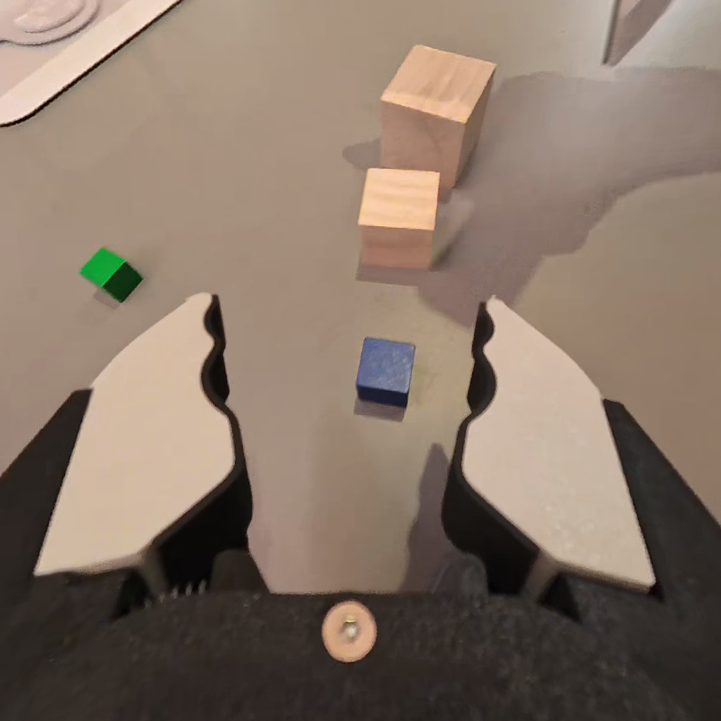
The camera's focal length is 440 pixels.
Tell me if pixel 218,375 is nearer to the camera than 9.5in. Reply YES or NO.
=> YES
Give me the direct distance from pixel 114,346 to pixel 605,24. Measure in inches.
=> Measured in 3D, the distance from pixel 114,346 to pixel 605,24 is 16.3in.
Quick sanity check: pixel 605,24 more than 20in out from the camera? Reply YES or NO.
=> NO
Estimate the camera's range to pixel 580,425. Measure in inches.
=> The range from the camera to pixel 580,425 is 3.3in.
